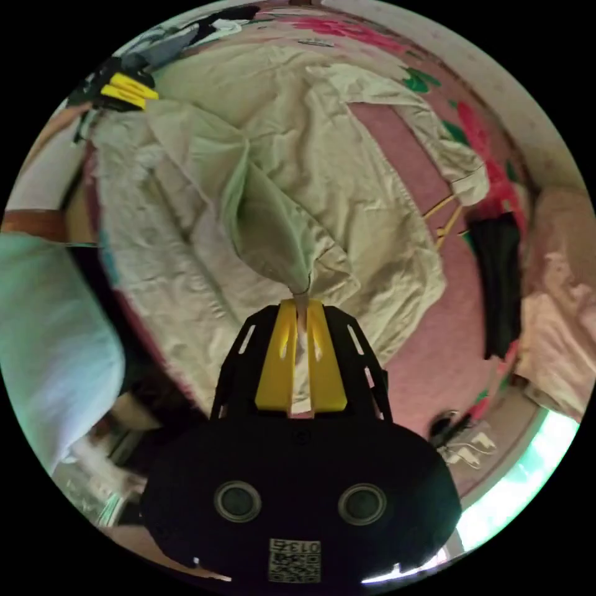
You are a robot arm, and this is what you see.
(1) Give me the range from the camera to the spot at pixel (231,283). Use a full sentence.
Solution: From the look of it, the spot at pixel (231,283) is 7.5 inches from the camera.
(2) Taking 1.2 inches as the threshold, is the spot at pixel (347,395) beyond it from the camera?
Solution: Yep
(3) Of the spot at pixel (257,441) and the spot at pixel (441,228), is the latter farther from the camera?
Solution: Yep
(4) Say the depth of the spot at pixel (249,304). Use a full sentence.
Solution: From the lens, the spot at pixel (249,304) is about 7.6 inches away.
